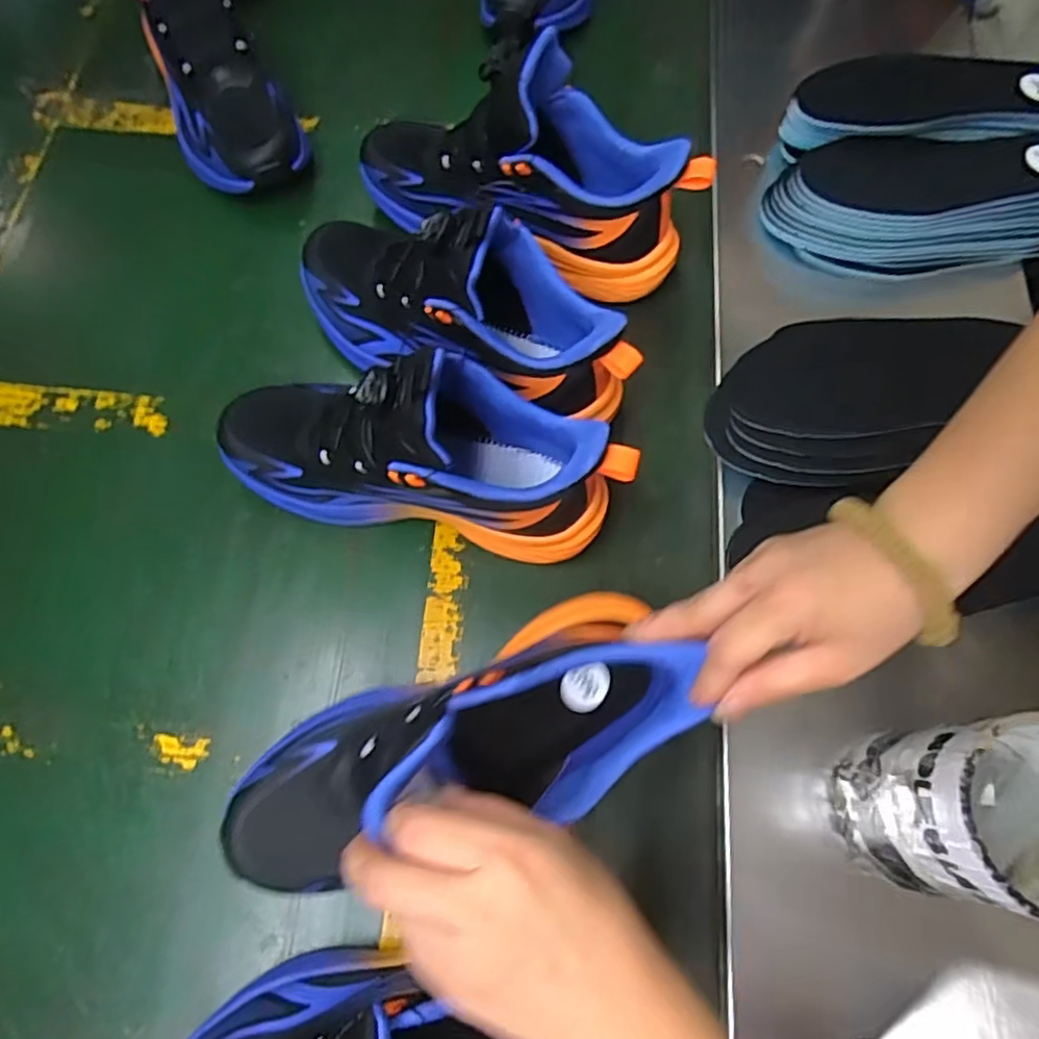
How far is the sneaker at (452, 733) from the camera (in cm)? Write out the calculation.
Opposite edges: (227, 862), (705, 652)
True size across the view ≈ 26.6 cm
Apparent size = sqrt((705 - 227)^2 + (862 - 652)^2) = 522 px
Focal length ≈ 670 px
Distance from the camera = focal length * true size / apparent size = 670 * 26.6 / 522 = 34.1 cm
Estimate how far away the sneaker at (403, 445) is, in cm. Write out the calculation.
Opposite edges: (232, 403), (634, 480)
True size across the view ≈ 25.3 cm
Apparent size = sqrt((634 - 232)^2 + (480 - 403)^2) = 409 px
Distance from the camera = focal length * true size / apparent size = 670 * 25.3 / 409 = 41.4 cm
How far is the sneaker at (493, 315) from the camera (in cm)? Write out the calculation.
Opposite edges: (301, 278), (642, 356)
True size across the view ≈ 23.6 cm
Apparent size = sqrt((642 - 301)^2 + (356 - 278)^2) = 350 px
Distance from the camera = focal length * true size / apparent size = 670 * 23.6 / 350 = 45.2 cm
